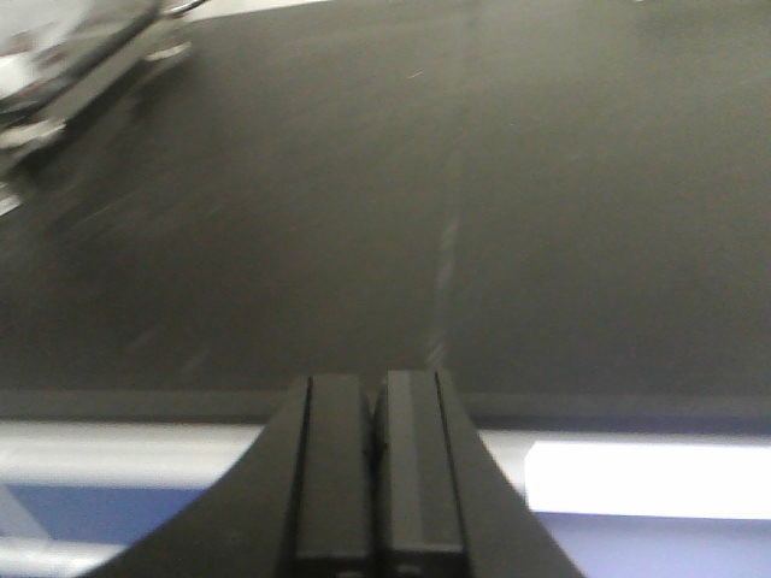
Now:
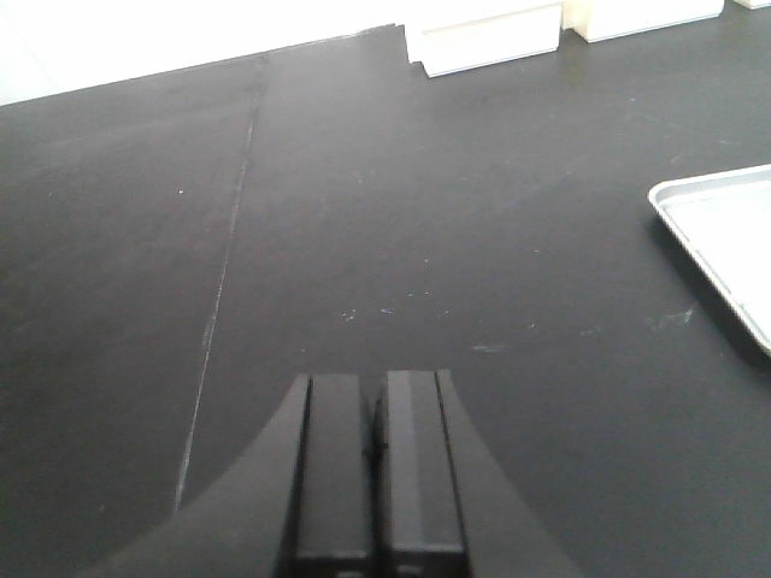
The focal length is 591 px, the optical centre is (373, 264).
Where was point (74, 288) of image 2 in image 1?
[339, 131]
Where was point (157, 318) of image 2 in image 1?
[409, 152]
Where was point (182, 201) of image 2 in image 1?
[416, 82]
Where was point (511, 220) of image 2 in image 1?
[719, 106]
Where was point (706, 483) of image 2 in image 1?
out of view
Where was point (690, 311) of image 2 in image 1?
out of view
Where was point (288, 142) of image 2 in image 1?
[505, 45]
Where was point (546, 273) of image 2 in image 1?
[749, 142]
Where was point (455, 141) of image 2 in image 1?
[666, 49]
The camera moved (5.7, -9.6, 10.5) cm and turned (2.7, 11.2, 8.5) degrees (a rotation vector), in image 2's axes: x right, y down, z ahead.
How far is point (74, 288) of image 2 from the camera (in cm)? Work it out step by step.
Same point in image 1: (339, 131)
Lens distortion: small
Corrected for the turn = (339, 131) rotated by (-2.7, -11.2, -8.5) degrees = (204, 171)
Shift in x = 204 - 74 = 130 px
Pixels from centre = 204 - 373 = -169 px
Depth = (focal length * move right - pixels from centre * move ahead) / shift = (591 * 5.7 - (-169) * 10.5) / 130 = (3368.7 - (-1774.5)) / 130 = 5143.2 / 130 = 39.6 cm
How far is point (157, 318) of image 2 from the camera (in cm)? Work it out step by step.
Same point in image 1: (409, 152)
Lens distortion: small
Corrected for the turn = (409, 152) rotated by (-2.7, -11.2, -8.5) degrees = (279, 184)
Shift in y = 184 - 318 = -134 px
Pixels from centre = 184 - 264 = -80 px
Depth = (focal length * move down - pixels from centre * move ahead) / shift = (591 * (-9.6) - (-80) * 10.5) / (-134) = (-5673.6 - (-840)) / (-134) = -4833.6 / (-134) = 36.1 cm
